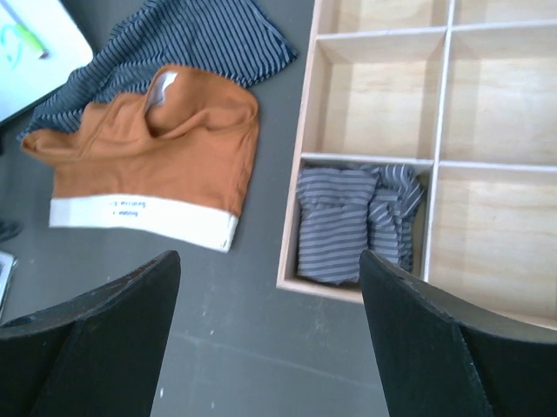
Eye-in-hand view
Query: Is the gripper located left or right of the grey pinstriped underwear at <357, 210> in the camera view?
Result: left
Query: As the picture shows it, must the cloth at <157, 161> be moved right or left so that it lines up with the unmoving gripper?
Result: right
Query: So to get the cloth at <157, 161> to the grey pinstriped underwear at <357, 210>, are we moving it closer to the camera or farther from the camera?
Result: closer
